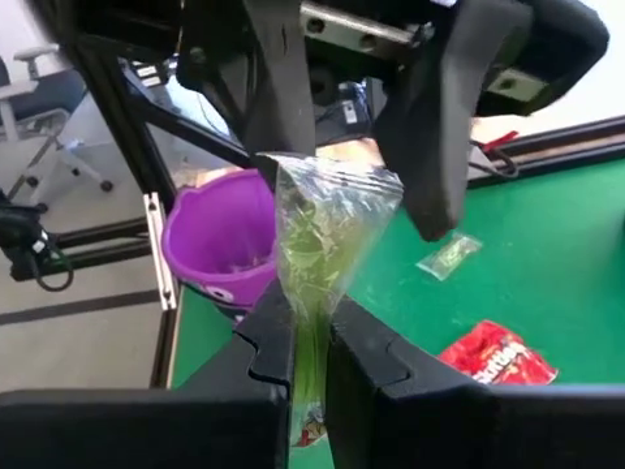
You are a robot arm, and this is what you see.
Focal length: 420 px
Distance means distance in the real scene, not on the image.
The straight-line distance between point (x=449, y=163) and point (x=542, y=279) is 16.9 in.
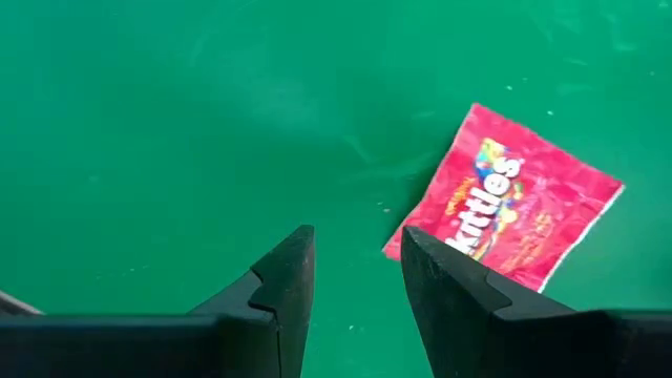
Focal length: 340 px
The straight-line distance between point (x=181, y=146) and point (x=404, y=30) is 4.7 in.
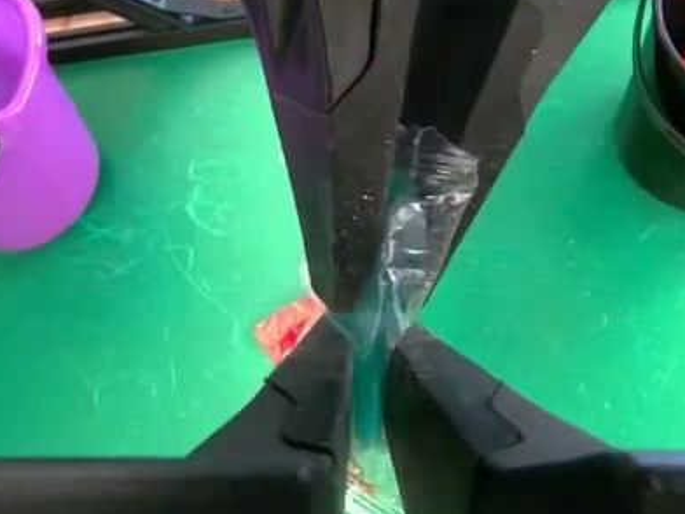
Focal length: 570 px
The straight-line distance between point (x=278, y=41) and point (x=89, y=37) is 17.6 in.
